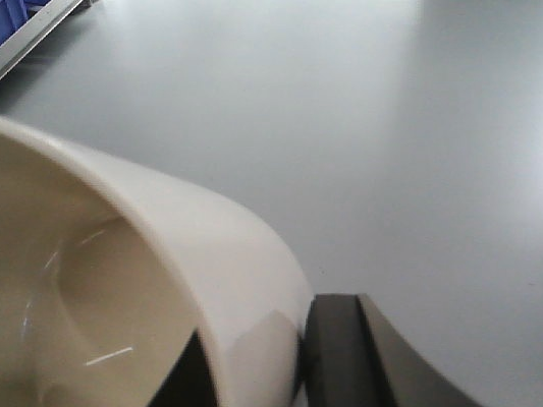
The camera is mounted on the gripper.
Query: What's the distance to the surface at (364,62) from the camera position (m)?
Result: 1.93 meters.
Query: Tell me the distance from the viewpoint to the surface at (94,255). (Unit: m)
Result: 0.16 meters.
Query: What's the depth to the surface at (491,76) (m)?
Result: 1.80 meters.
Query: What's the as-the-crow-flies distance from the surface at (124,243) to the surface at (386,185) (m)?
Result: 1.40 meters.
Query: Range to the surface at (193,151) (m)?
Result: 1.70 meters.
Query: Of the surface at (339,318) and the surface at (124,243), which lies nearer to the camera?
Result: The surface at (339,318).
